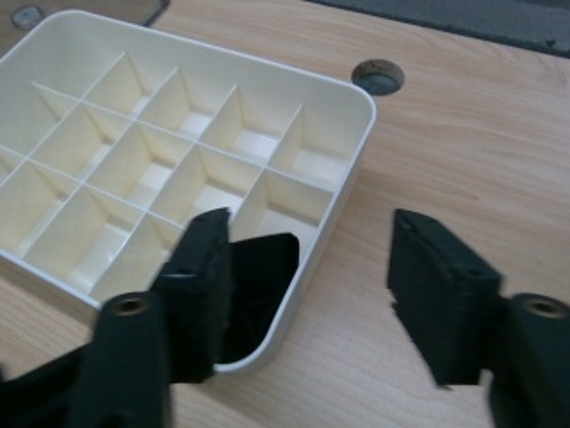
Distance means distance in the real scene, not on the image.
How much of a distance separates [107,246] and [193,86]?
150 mm

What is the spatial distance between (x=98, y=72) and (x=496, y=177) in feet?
1.186

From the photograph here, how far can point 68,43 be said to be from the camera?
1.090 feet

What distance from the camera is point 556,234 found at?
286 mm

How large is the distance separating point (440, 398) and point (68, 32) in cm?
40.1

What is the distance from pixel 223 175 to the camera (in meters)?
0.299

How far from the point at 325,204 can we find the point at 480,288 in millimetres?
204

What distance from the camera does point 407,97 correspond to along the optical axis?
14.13 inches

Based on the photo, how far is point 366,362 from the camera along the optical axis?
25.0 centimetres

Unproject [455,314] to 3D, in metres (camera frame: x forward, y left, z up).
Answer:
(0.072, -0.031, -0.019)

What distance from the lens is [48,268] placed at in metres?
0.263

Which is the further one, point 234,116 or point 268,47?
point 268,47

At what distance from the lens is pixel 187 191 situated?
292 mm

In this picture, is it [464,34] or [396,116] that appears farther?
[464,34]

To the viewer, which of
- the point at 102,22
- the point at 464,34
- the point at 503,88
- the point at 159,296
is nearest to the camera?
the point at 159,296

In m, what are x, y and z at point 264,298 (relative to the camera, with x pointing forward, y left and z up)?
(0.207, 0.011, -0.045)

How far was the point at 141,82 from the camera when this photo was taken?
0.353 m

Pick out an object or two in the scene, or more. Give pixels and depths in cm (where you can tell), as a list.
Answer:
- clear brown lid (24, 18)
- white divided tray (351, 100): 26.7 cm
